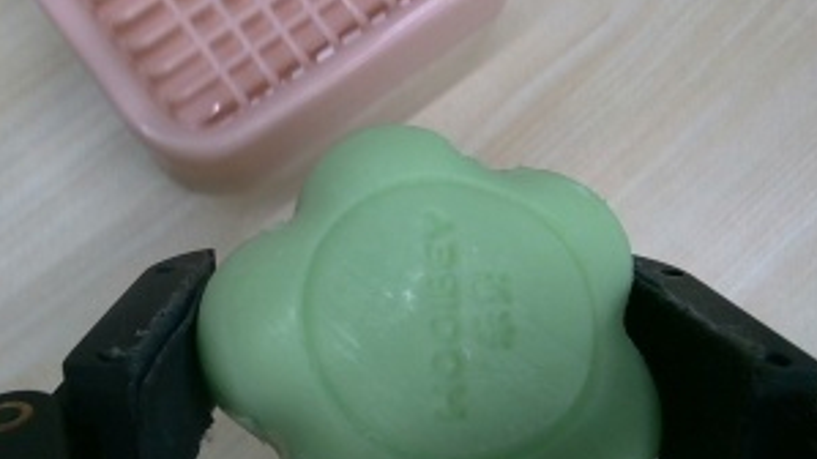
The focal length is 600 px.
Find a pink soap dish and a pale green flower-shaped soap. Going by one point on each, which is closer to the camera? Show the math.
Pink soap dish: pixel (247, 28), depth: about 15.8 cm
Pale green flower-shaped soap: pixel (419, 356), depth: about 7.1 cm
Depths: 7.1 < 15.8
Closer to the camera: pale green flower-shaped soap
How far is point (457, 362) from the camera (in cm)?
7.1
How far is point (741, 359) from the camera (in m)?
0.07
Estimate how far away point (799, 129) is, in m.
0.19
